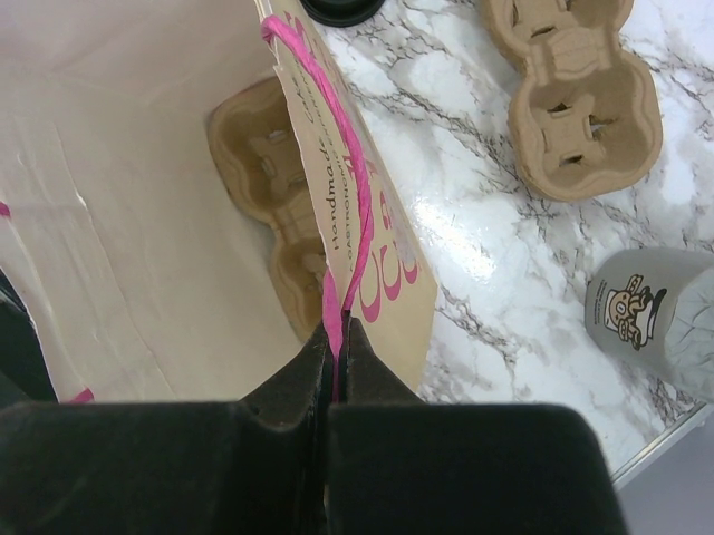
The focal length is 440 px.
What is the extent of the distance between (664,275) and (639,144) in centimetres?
10.4

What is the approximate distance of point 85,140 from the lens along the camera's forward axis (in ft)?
0.779

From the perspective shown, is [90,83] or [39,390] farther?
[39,390]

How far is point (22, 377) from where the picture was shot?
0.428m

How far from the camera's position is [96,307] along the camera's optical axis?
0.697 feet

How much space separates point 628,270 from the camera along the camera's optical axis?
357mm

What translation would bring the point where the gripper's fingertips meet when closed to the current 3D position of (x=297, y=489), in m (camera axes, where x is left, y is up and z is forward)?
(0.002, -0.009, -0.092)

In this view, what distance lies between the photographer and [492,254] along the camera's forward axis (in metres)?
0.404

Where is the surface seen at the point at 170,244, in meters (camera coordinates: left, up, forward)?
(0.118, 0.016, 0.272)

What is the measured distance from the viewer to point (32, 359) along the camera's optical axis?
426 millimetres

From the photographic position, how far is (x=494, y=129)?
391mm

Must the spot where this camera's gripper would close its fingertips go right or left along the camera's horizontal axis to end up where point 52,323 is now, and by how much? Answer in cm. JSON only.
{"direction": "left", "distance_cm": 13.0}

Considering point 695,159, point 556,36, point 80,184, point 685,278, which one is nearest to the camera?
point 80,184

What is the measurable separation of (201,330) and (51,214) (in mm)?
102

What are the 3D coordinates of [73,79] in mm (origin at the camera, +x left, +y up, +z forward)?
(159, 105, 239)

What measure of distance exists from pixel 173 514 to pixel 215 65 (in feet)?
1.053

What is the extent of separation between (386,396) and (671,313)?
0.295 metres

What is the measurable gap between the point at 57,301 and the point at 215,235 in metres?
0.133

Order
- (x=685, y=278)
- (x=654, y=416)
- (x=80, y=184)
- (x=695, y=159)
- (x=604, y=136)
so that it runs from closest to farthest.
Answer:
(x=80, y=184) < (x=685, y=278) < (x=604, y=136) < (x=695, y=159) < (x=654, y=416)

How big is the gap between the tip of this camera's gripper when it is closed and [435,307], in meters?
0.274

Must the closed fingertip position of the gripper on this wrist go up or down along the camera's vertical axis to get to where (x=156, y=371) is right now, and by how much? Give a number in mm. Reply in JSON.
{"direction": "down", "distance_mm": 34}

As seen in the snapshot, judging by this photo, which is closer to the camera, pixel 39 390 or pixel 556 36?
pixel 556 36

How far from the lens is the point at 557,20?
1.179 ft

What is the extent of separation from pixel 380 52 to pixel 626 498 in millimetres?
493

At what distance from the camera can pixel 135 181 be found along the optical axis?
0.263 metres

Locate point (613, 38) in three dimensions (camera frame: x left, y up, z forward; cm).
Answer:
(-19.0, 17.4, 32.5)
